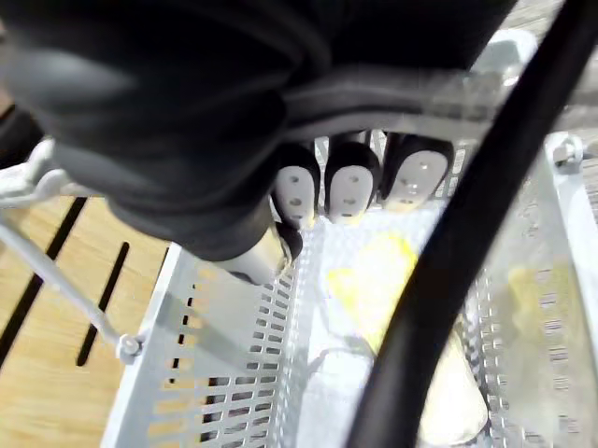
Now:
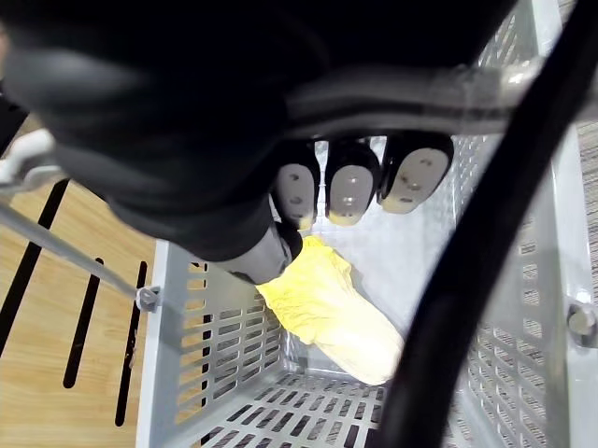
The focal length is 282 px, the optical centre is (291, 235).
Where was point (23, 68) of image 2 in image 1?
on the gripper
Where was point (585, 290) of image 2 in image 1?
out of view
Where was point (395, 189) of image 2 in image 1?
on the gripper
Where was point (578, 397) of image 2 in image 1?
out of view
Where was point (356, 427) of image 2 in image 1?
out of view
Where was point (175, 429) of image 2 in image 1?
out of view
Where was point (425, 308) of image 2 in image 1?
on the gripper
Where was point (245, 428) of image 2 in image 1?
out of view
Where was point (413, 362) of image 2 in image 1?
on the gripper
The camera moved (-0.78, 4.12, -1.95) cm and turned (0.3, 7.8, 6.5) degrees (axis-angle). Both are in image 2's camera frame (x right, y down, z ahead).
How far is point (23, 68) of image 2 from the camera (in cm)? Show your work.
Same point in image 1: it moves with the camera, so can't triangulate
Depth: about 4.1 cm
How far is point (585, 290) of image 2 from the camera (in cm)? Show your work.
Same point in image 1: out of view, so can't triangulate
Depth: about 11.0 cm
